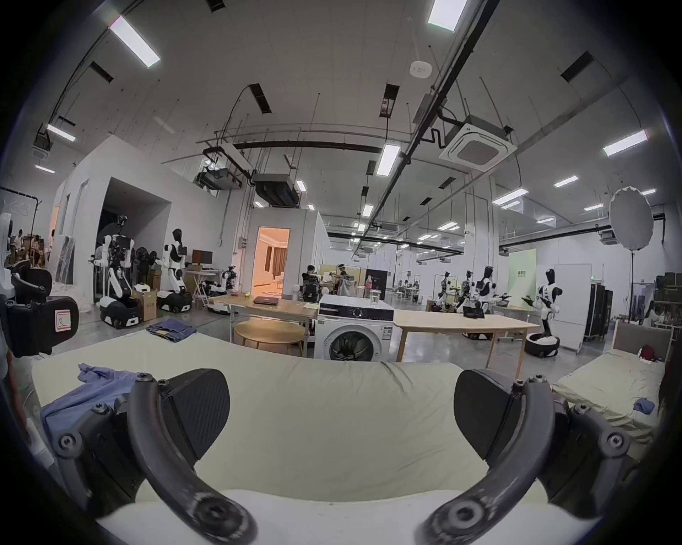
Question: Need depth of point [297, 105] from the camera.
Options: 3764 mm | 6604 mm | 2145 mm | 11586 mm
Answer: 3764 mm

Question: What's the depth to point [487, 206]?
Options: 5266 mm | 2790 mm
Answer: 5266 mm

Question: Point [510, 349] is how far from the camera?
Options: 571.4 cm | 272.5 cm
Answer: 272.5 cm

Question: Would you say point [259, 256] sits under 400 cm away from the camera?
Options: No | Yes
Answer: No

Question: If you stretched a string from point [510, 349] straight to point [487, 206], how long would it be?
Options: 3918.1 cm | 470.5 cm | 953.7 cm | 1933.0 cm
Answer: 470.5 cm

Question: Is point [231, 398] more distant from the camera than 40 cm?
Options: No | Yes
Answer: Yes

